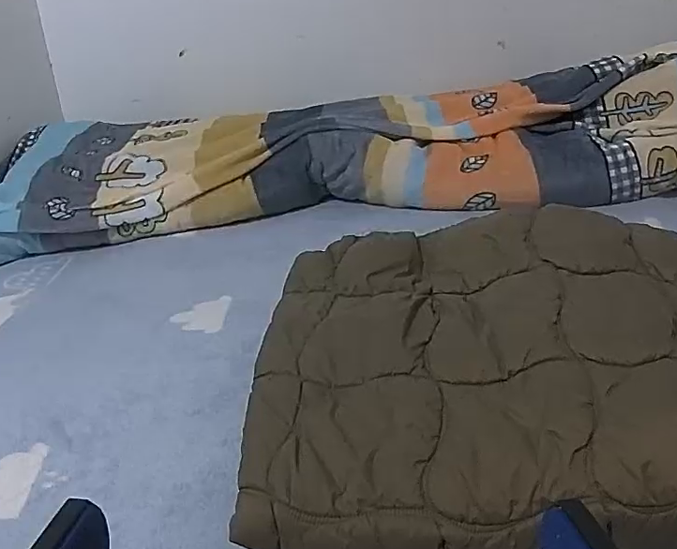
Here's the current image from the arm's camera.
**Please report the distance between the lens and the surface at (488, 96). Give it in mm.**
About 969 mm

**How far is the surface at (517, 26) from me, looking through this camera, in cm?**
About 118.0 cm

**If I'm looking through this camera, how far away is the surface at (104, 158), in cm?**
About 97.7 cm

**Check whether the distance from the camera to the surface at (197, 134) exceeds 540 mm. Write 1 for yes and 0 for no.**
1

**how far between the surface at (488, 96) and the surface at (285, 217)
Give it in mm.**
About 420 mm

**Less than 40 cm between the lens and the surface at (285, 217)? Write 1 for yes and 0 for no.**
0

